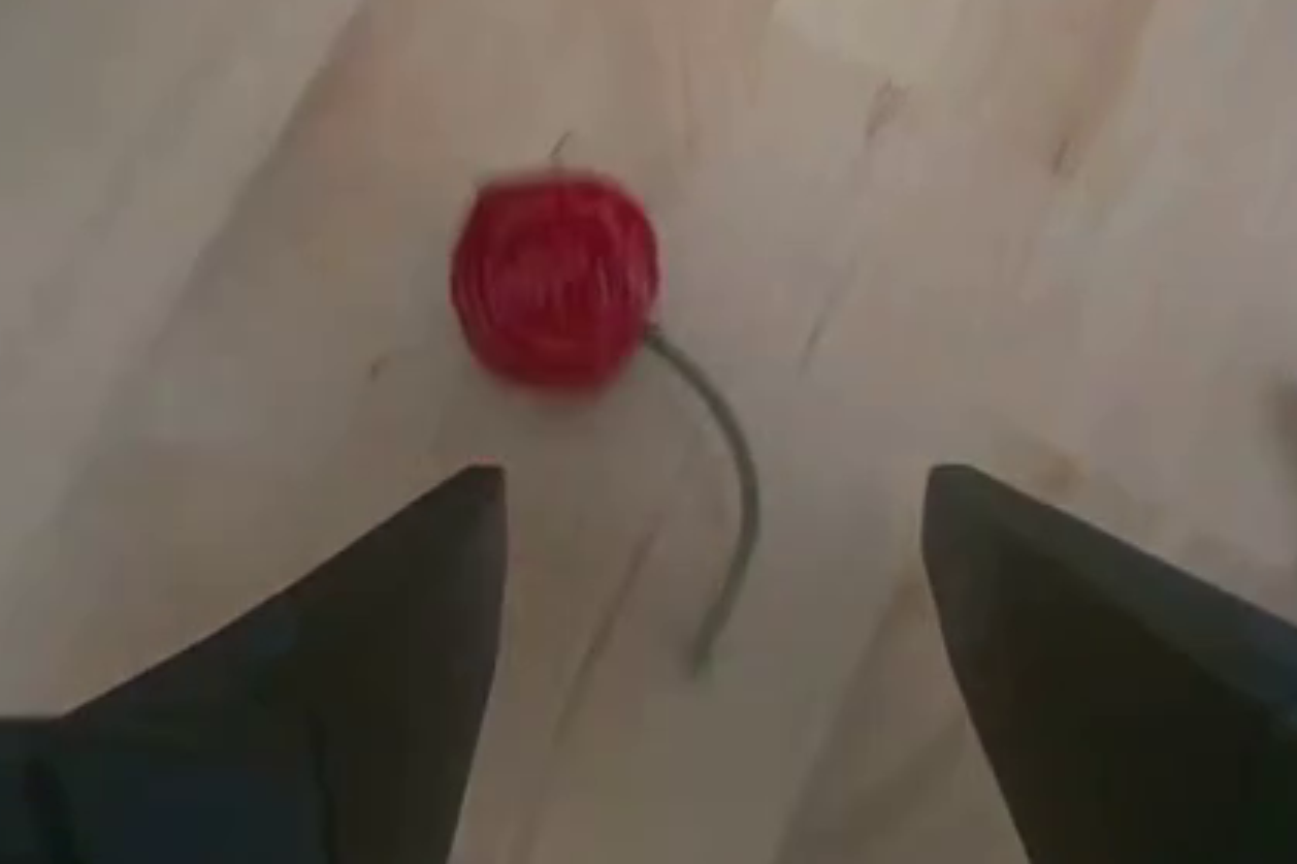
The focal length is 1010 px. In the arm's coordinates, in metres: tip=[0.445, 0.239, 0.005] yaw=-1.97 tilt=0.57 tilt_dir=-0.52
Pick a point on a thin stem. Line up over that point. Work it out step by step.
Thin stem: at (750, 490)
Going straight down, the gripper lands at: (718, 499)
Error right in the picture ≈ 0.004 m
Error up in the picture ≈ 0.002 m
Picture right, in the arm's axes = (cos(yaw), sin(yaw)) = (cos(-1.97), sin(-1.97)) = (-0.389, -0.921)
Picture up, in the arm's axes = (-sin(yaw), cos(yaw)) = (0.921, -0.389)
Move = error right × picture right + error up × picture up = 0.004 × (-0.389, -0.921) + 0.002 × (0.921, -0.389) = (0.000, -0.004) m
New position = tip + move = (0.445, 0.239) + (0.000, -0.004) = (0.445, 0.235) m
Length of the move = √(0.000² + (-0.004)²) = 0.004 m
Lined up to begin with (within 0.02 m)? 0.004 < 0.02, so yes
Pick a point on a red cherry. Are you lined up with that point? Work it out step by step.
Red cherry: at (555, 277)
Going straight down, the gripper lands at: (718, 499)
Error right in the picture ≈ -0.020 m
Error up in the picture ≈ 0.024 m
Picture right, in the arm's axes = (cos(yaw), sin(yaw)) = (cos(-1.97), sin(-1.97)) = (-0.389, -0.921)
Picture up, in the arm's axes = (-sin(yaw), cos(yaw)) = (0.921, -0.389)
Move = error right × picture right + error up × picture up = -0.020 × (-0.389, -0.921) + 0.024 × (0.921, -0.389) = (0.030, 0.009) m
New position = tip + move = (0.445, 0.239) + (0.030, 0.009) = (0.475, 0.248) m
Length of the move = √(0.030² + 0.009²) = 0.031 m
Lined up (within 0.02 m)? 0.031 ≥ 0.02, so no
